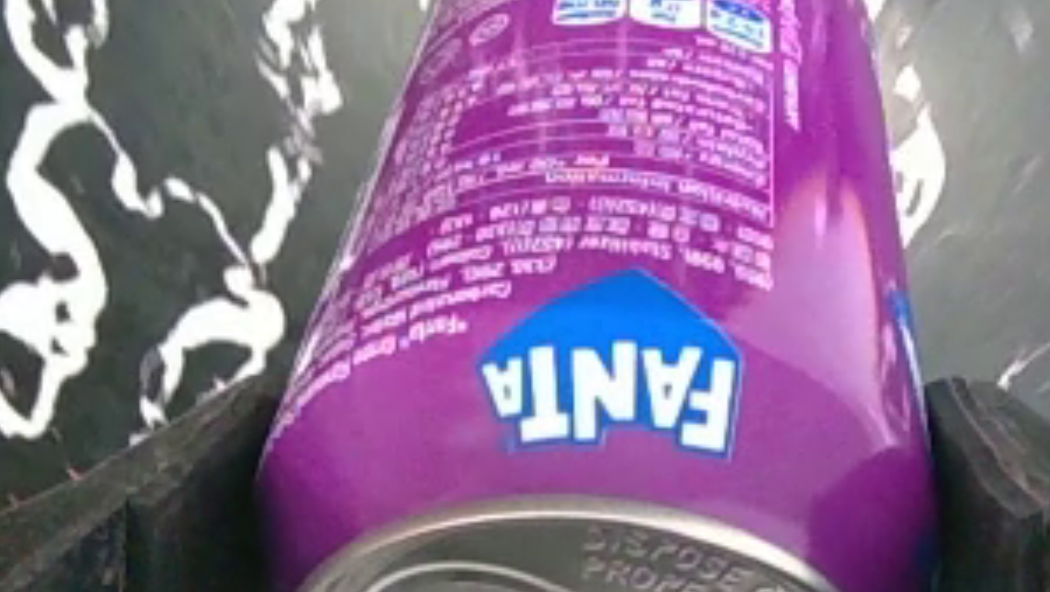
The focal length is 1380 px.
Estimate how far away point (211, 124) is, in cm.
28.6
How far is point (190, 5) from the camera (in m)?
0.275
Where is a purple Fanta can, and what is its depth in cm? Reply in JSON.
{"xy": [596, 481], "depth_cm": 10.4}
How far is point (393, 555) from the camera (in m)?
0.107
